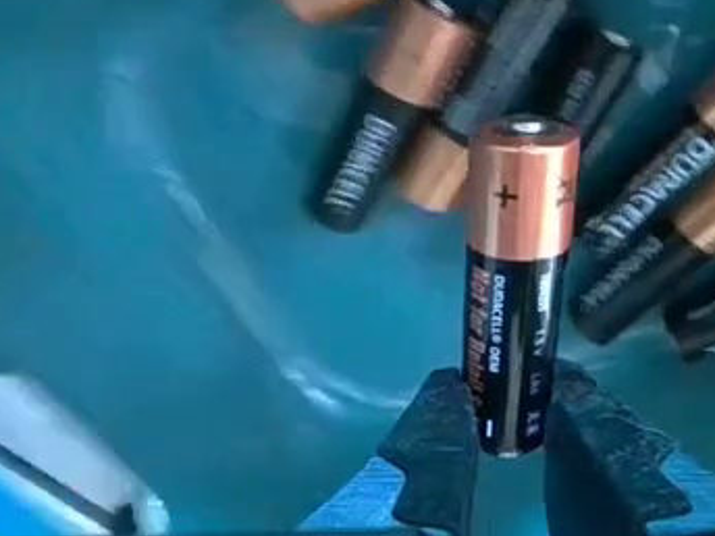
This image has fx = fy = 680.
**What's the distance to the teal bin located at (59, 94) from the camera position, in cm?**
Approx. 14.7 cm.

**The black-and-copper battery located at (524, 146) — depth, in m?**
Approx. 0.079 m.

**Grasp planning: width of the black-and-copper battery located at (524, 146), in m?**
Approx. 0.013 m.

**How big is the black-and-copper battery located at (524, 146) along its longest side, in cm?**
Approx. 4.7 cm.

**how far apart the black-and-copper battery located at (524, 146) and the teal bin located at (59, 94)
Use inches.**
Approx. 4.7 in.

